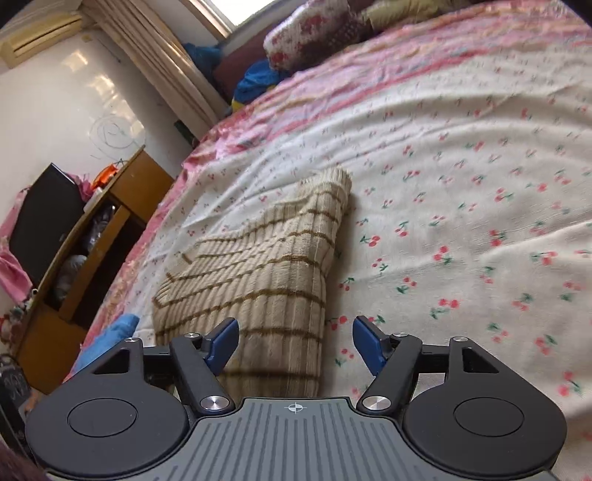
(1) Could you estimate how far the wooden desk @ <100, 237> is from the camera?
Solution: ~1.08 meters
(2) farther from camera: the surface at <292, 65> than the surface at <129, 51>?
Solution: No
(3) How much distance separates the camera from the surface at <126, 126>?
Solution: ~1.76 meters
